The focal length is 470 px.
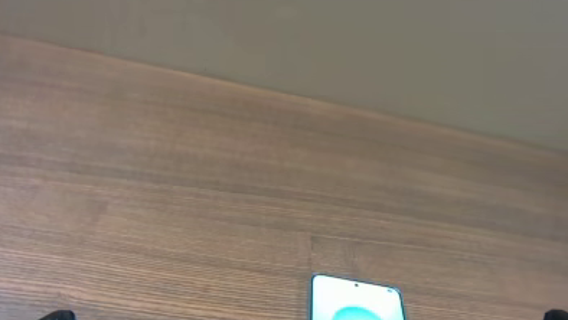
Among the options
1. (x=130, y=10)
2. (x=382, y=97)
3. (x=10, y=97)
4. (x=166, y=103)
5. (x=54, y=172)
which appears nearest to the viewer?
(x=54, y=172)

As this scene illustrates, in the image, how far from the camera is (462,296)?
0.369m

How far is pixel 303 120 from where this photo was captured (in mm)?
573

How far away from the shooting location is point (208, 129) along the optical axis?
0.505 m

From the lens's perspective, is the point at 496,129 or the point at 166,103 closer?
the point at 166,103

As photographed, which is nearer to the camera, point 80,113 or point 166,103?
point 80,113

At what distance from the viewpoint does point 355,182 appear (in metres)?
0.480

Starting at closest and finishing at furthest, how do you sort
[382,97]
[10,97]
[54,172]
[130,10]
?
[54,172]
[10,97]
[130,10]
[382,97]

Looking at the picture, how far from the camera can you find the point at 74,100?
0.495 m

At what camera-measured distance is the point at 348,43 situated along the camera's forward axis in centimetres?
59.9

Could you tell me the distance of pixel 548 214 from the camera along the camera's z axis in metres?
0.515

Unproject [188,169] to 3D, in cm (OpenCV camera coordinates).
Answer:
(-8.7, 0.9, 43.6)

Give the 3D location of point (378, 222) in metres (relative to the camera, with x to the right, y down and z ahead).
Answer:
(0.088, 0.058, 0.430)

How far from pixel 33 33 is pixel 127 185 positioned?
31.5cm

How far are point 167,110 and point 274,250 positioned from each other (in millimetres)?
228

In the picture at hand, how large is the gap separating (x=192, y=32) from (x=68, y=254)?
35.0 cm

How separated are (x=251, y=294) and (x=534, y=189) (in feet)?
1.348

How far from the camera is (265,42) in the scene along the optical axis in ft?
1.961

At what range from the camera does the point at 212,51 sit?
60.3cm

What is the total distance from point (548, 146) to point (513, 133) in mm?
65

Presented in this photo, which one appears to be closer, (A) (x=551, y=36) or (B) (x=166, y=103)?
(B) (x=166, y=103)

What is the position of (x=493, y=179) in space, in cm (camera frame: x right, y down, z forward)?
(25.7, 2.4, 55.7)

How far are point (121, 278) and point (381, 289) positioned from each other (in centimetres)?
18.4
